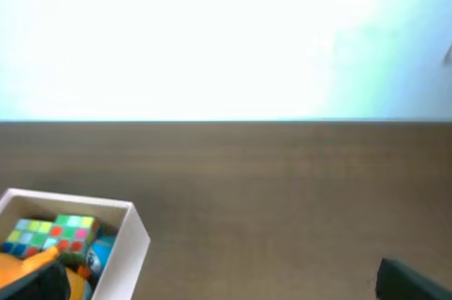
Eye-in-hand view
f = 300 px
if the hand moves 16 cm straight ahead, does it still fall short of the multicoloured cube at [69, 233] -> Yep.
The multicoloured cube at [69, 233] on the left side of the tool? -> Yep.
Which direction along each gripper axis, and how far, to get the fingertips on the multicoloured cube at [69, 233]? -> Left by 20.4 cm, down by 18.7 cm, forward by 26.9 cm.
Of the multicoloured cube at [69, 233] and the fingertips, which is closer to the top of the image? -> The multicoloured cube at [69, 233].
